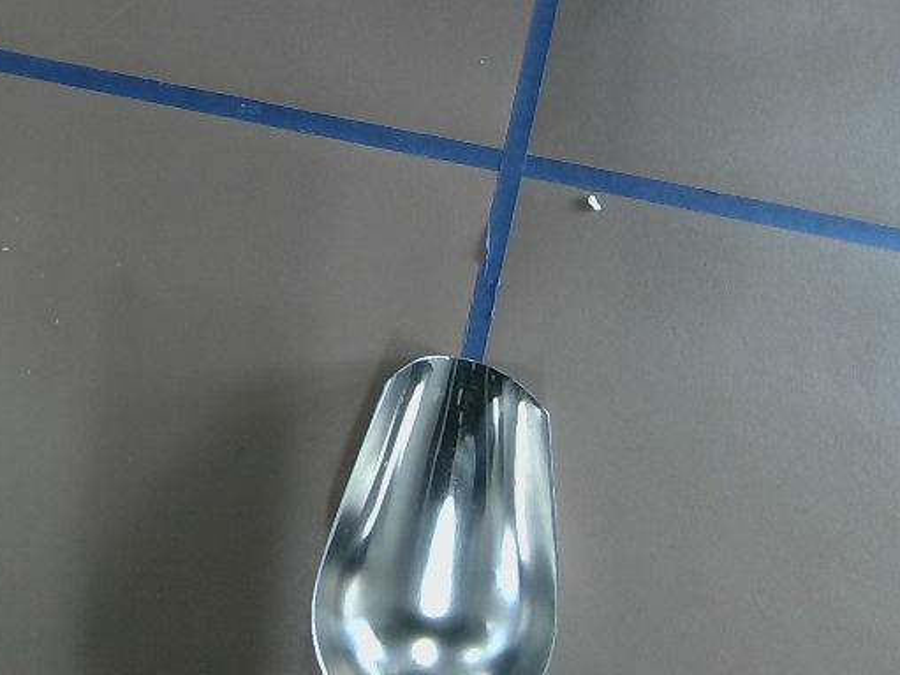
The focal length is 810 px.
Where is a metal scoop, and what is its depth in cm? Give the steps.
Location: (435, 578)
Opposite edges: (337, 515), (552, 515)
Size in the image = 552 - 337 = 215 px
True size: about 9.0 cm
Distance from the camera = focal length * true size / size in the image = 810 * 9.0 / 215 = 33.9 cm
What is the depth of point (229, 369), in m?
0.362
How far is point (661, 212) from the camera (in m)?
0.357
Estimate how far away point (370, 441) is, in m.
0.343
